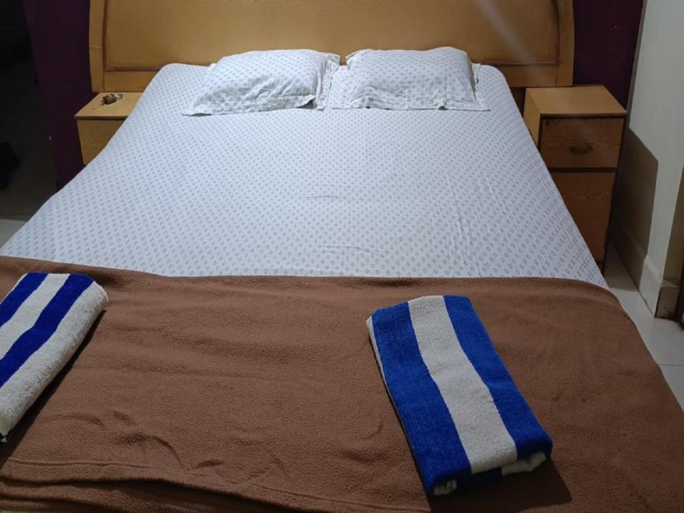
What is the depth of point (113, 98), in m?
2.826
